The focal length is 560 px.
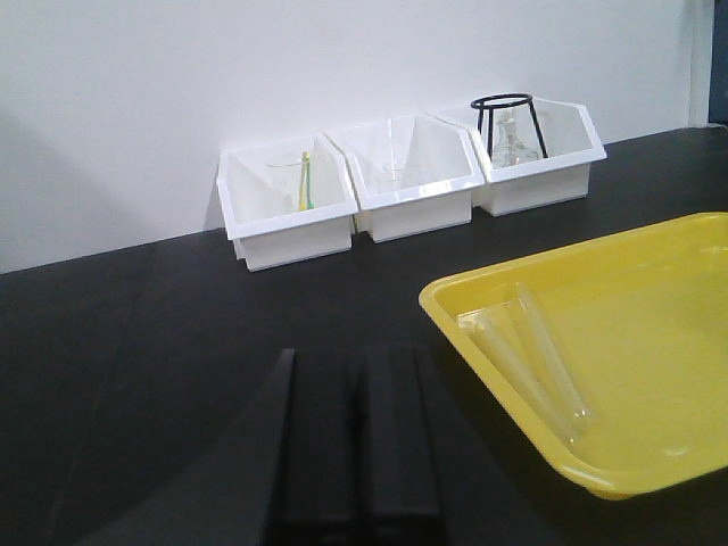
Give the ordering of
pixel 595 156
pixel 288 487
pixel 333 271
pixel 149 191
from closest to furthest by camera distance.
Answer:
pixel 288 487, pixel 333 271, pixel 595 156, pixel 149 191

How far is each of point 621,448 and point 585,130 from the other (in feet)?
1.577

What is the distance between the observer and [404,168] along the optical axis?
87.3cm

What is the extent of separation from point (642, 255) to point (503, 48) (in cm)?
45.9

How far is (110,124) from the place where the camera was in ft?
2.584

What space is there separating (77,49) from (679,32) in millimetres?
912

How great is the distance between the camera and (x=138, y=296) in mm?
670

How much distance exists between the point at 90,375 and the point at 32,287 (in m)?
0.304

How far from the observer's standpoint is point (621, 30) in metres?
0.894

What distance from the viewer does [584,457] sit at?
1.093 feet

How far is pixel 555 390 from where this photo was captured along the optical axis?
0.392 m

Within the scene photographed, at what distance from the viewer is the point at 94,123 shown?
0.784 metres

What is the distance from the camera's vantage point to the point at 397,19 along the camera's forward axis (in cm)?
81.9

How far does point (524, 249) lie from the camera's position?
0.618 metres

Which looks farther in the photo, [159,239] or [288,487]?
[159,239]

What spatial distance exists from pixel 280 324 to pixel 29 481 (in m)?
0.236

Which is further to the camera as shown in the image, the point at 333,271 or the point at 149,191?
the point at 149,191

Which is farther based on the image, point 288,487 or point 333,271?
point 333,271

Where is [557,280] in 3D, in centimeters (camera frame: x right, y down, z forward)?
(19.1, 3.0, 51.8)

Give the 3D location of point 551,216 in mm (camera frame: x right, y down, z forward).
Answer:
(247, -39, 695)

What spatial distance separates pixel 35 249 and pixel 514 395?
0.739 metres

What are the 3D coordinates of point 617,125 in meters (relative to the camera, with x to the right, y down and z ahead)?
(0.448, -0.206, 0.951)

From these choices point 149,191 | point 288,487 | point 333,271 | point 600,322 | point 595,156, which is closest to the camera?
point 288,487
